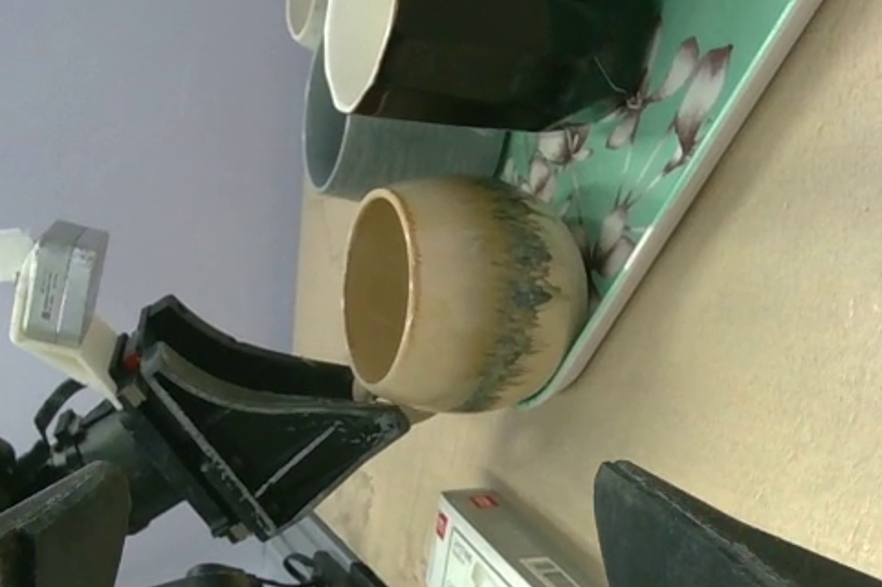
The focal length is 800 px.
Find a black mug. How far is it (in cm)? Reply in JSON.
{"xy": [486, 33], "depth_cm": 27.5}
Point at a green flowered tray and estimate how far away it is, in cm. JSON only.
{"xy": [615, 171], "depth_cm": 32.7}
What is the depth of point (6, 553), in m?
0.100
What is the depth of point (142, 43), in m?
0.748
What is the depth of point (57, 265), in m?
0.307
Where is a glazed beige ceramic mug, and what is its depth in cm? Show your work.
Position in the image: (464, 272)
Endpoints: (464, 178), (464, 411)
Span in pixels = 411 - 178 = 233 px
Real span ≈ 9.4 cm
Depth = focal length · real span / span in pixels = 800 · 9.4 / 233 = 32.3 cm
